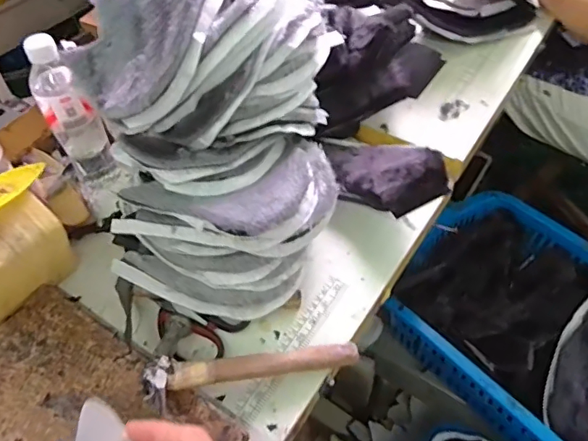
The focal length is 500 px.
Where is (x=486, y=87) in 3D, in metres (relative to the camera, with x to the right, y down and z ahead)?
(0.287, -0.201, 0.766)

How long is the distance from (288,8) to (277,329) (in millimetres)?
358

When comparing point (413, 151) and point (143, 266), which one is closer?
point (143, 266)

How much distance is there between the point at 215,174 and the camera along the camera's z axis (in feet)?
1.75

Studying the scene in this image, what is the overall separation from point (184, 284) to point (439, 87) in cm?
49.3

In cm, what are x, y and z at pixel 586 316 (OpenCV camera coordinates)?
(50.8, 16.4, 93.5)

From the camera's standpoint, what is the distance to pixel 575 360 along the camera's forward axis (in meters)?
0.90

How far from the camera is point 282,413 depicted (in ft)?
1.68

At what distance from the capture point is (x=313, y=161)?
589 mm

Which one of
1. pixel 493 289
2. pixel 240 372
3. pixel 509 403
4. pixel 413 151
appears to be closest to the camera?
pixel 240 372

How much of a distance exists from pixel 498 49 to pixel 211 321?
643 mm

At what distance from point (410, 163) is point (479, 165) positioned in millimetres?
1071

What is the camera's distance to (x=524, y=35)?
84.5cm

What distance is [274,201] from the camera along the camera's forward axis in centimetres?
52.9

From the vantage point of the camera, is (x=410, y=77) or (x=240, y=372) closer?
(x=240, y=372)

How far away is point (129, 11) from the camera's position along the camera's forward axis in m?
0.53

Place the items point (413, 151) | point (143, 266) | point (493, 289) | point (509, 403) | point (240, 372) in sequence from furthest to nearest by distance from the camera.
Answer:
point (493, 289) → point (509, 403) → point (413, 151) → point (143, 266) → point (240, 372)

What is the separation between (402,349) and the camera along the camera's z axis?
1.01 m

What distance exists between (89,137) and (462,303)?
722 millimetres

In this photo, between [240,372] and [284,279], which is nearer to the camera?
[240,372]

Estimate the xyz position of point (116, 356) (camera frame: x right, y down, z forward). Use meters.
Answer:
(-0.185, 0.140, 0.518)

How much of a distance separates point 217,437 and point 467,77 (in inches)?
25.13

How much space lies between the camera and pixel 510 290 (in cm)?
100.6
